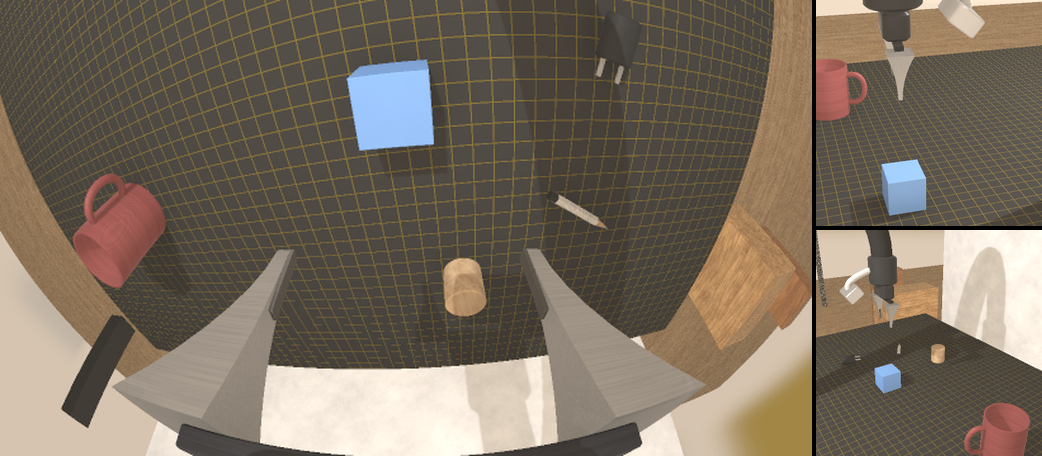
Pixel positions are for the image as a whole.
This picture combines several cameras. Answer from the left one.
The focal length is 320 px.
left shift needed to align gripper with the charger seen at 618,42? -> no
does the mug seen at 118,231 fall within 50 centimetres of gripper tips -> yes
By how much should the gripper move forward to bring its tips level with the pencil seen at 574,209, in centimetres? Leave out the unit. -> 15.9
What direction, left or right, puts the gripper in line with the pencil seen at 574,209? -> right
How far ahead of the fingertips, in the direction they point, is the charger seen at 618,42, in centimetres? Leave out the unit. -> 14.7
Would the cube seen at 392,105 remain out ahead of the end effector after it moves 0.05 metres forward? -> yes
